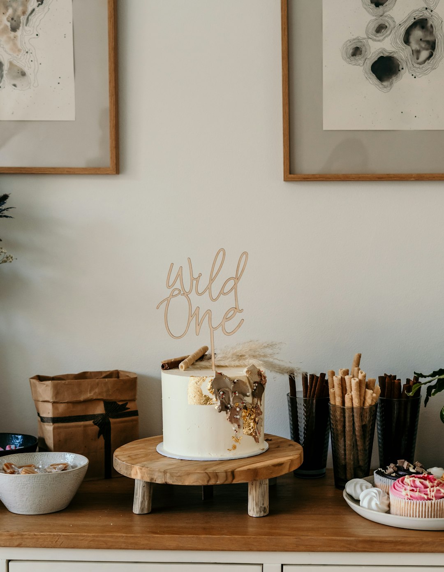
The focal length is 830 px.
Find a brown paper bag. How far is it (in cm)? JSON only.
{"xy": [87, 415], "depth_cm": 146.7}
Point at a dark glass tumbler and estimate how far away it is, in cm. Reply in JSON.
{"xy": [309, 432], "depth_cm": 146.5}
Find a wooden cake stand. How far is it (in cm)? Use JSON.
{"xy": [204, 472], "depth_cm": 123.9}
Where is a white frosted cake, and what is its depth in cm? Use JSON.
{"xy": [212, 413], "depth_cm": 128.3}
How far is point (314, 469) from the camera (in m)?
1.47
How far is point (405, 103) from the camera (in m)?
1.57
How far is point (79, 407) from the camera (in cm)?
146.2
